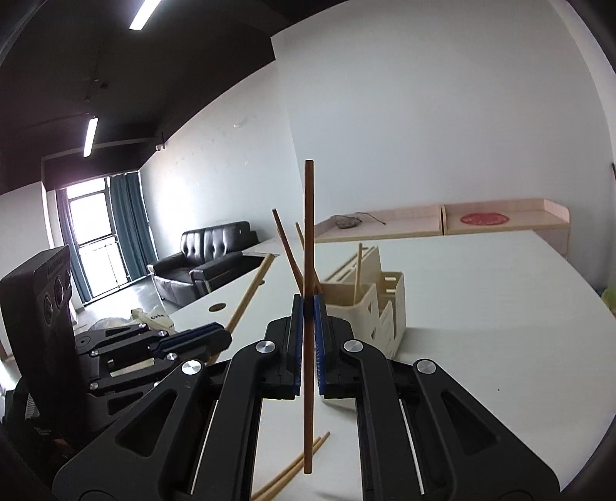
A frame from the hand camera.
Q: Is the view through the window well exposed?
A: No, the window is overexposed and looks mostly white.
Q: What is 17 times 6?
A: 102
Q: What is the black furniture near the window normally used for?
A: It is a sofa, normally used for sitting on.
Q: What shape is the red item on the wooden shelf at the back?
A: It looks like a flat oval.
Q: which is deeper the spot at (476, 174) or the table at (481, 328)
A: spot at (476, 174)
